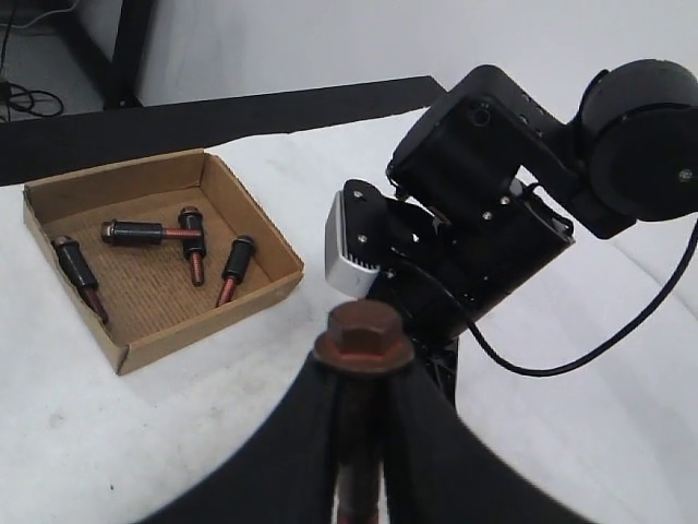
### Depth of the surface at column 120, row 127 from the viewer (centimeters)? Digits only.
52.1

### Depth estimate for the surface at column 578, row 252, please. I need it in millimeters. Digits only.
728

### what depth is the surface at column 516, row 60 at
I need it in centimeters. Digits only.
79.8

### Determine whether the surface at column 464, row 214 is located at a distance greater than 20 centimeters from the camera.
Yes

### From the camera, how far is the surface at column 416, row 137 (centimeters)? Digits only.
29.6

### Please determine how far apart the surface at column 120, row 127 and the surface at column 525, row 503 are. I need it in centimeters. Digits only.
53.5

